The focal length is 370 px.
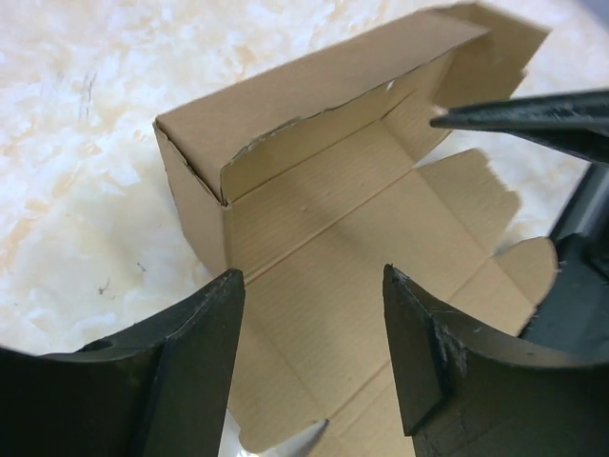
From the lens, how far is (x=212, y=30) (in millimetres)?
289

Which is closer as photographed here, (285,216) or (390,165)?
(285,216)

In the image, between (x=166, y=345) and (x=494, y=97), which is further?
(x=494, y=97)

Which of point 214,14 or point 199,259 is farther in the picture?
point 214,14

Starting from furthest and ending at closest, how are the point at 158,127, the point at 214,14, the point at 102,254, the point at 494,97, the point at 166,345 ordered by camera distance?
1. the point at 214,14
2. the point at 494,97
3. the point at 102,254
4. the point at 158,127
5. the point at 166,345

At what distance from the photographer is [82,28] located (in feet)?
0.847

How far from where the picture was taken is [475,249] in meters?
0.283

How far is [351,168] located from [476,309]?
135mm

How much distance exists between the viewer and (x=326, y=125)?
0.252m

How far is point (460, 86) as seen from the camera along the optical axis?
27.6 cm

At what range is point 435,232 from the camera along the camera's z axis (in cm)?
27.7

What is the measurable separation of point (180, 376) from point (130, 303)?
0.470ft

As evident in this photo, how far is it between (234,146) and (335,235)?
0.130 meters

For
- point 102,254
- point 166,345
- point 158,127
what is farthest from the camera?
point 102,254

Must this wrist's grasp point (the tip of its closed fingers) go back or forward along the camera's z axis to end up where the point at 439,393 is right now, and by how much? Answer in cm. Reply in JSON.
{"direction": "back", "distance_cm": 6.8}

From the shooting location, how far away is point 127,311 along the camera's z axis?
7.98 inches

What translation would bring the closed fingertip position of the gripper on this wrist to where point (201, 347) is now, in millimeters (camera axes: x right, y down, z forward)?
(-28, 11, -55)

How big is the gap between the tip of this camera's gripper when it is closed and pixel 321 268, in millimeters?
92

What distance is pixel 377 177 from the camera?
0.923 ft

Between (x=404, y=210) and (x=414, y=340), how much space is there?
18.7cm

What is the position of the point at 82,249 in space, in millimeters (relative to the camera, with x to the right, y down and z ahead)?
(-128, 12, 207)

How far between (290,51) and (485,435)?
304mm

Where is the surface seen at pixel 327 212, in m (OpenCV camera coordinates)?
(0.013, -0.011, 0.257)

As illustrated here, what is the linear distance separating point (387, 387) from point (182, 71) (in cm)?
25.6

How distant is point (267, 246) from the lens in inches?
9.29

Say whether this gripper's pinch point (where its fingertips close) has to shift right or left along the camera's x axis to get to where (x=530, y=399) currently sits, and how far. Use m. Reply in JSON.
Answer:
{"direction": "right", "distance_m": 0.030}

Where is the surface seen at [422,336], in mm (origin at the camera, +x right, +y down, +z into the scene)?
(28, 27, 93)
